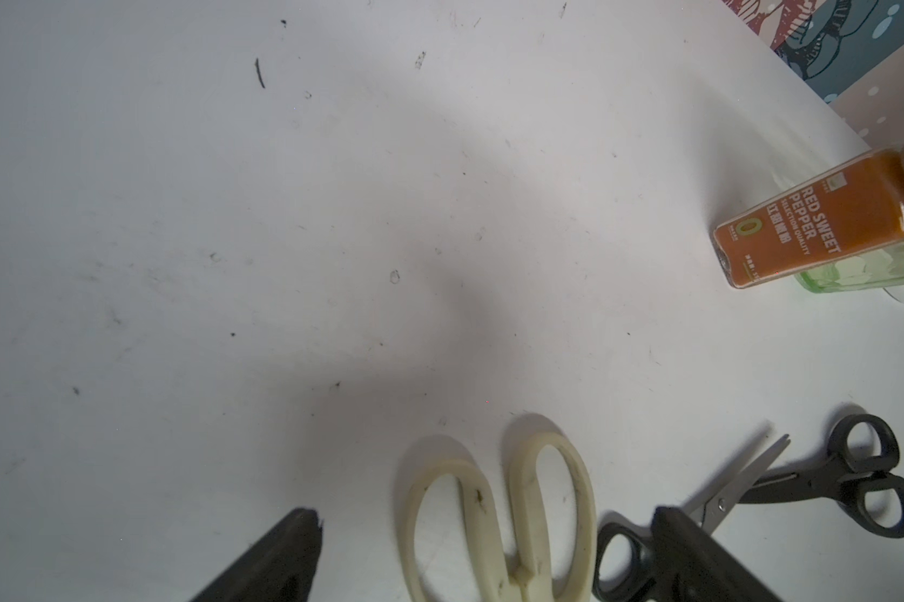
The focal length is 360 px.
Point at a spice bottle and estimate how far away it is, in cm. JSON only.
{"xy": [883, 196], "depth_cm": 16.9}
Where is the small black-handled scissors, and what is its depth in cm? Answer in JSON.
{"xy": [844, 477], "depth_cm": 23.3}
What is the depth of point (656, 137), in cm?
24.6
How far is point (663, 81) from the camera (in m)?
0.263
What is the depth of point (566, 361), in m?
0.180
